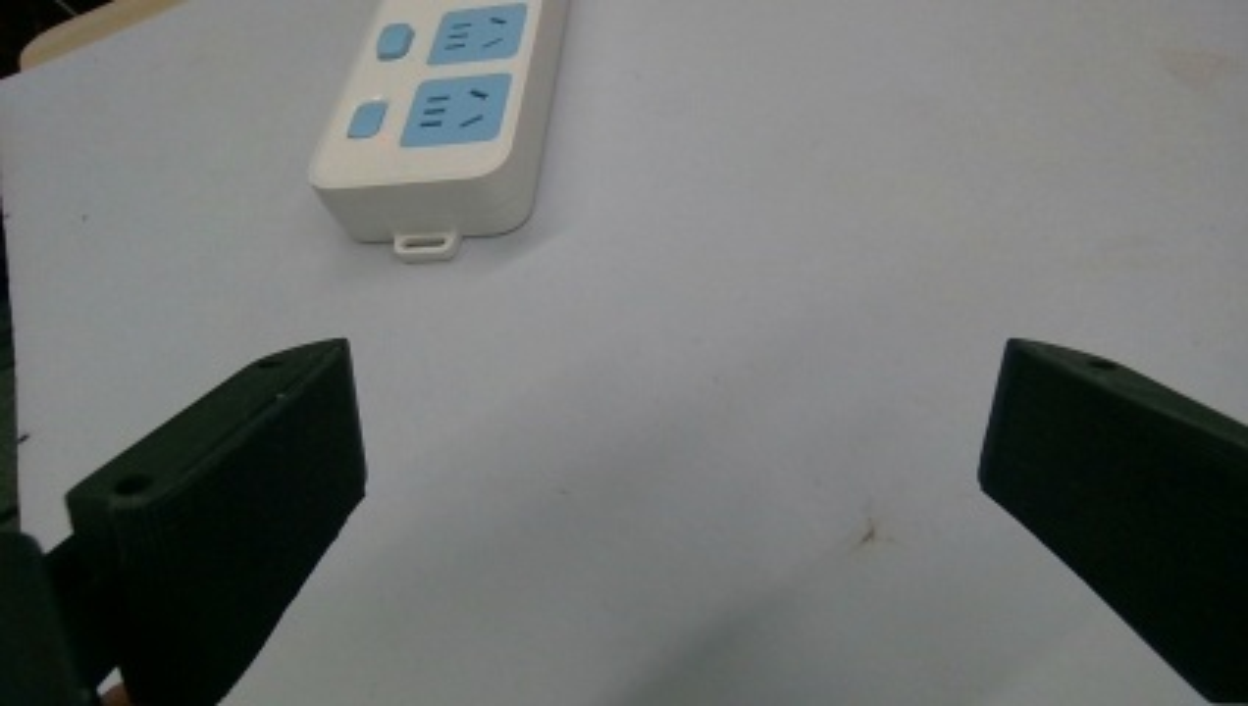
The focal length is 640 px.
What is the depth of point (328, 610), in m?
0.165
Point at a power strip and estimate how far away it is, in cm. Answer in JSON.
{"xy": [428, 163], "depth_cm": 20.2}
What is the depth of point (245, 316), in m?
0.220
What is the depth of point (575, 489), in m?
0.171
